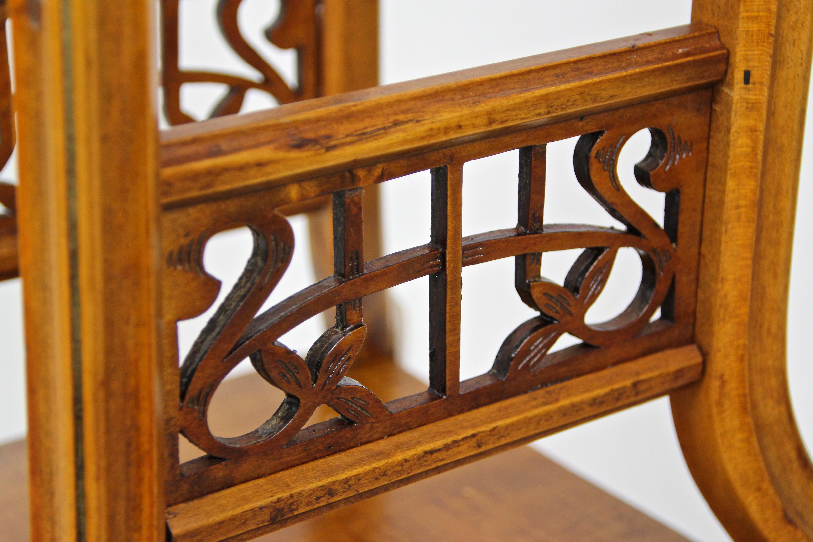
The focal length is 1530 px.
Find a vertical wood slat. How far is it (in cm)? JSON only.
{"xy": [445, 280], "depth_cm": 64.5}
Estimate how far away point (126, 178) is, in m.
0.53
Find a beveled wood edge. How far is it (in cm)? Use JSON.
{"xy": [432, 114], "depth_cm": 60.4}
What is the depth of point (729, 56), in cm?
67.7
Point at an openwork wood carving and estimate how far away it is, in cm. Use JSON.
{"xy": [444, 274], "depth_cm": 64.5}
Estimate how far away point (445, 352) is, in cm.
65.9
